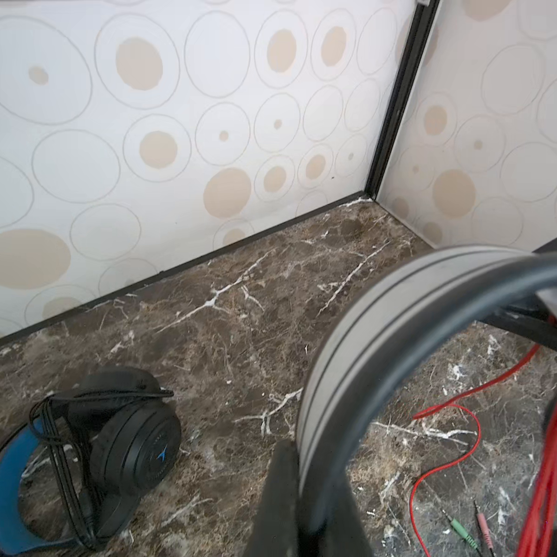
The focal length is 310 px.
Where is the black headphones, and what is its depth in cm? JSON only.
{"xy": [124, 428], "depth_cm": 34.1}
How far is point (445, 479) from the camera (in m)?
0.435
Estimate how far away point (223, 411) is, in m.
0.457
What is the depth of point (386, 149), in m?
0.797
